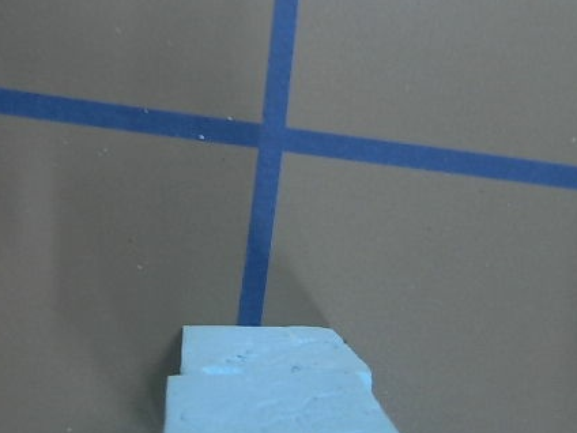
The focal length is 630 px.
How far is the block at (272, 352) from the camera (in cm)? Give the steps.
Real size ≈ 6.4 cm
Edge pixels: (183, 344), (361, 360)
Size in the image = sqrt((361 - 183)^2 + (360 - 344)^2) = 179 px
Distance = focal length * real size / size in the image = 630 * 6.4 / 179 = 22.5 cm
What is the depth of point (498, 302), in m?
0.271
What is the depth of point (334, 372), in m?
0.202
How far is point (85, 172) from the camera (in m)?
0.250
